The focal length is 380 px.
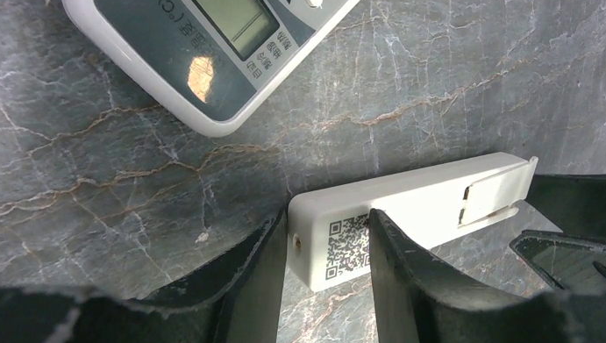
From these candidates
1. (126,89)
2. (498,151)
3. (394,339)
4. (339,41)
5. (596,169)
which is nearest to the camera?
(394,339)

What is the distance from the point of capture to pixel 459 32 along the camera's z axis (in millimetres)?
172

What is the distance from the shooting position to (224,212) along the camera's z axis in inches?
5.50

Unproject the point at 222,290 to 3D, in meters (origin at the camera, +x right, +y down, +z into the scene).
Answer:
(-0.016, 0.024, 0.076)

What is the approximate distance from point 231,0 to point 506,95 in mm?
173

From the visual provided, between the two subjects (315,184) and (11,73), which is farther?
(315,184)

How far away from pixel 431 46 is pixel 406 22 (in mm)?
20

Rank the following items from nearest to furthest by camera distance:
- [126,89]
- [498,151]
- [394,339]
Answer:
[394,339] < [126,89] < [498,151]

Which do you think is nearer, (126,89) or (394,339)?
(394,339)

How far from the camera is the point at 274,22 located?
109 mm

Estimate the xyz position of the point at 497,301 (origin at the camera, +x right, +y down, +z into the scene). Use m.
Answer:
(0.033, 0.022, 0.062)

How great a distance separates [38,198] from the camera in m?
0.11

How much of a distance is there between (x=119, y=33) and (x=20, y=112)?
0.114 ft

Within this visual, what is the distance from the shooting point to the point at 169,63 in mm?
98

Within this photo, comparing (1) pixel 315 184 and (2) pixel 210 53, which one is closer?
(2) pixel 210 53

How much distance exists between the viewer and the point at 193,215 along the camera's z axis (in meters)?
0.13

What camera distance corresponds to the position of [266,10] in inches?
4.19

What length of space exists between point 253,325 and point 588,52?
28.5cm

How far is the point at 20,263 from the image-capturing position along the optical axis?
11.1 cm

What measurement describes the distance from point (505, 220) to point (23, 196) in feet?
0.88

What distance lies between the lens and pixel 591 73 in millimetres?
256

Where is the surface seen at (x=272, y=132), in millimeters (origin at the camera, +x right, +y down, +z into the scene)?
(-11, -14, 139)

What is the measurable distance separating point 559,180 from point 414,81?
13.6cm
